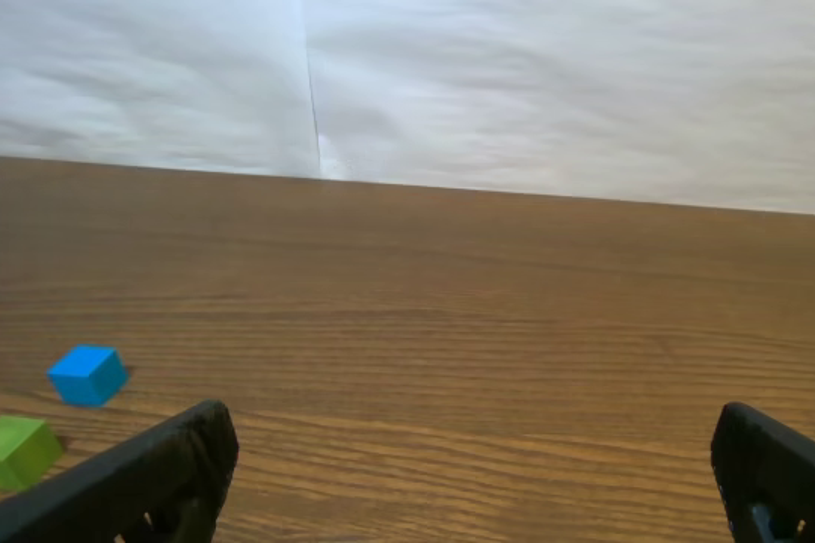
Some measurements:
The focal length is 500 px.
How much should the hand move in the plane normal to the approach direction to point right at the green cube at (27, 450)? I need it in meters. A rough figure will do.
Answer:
0.24 m left / 0.13 m down
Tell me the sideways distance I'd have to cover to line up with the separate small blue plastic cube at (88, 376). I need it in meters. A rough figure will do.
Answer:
0.24 m left
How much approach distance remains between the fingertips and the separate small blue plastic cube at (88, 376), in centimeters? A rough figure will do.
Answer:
~16 cm
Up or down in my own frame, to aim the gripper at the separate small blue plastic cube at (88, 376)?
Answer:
down
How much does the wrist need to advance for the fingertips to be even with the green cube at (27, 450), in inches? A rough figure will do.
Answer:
~4 in
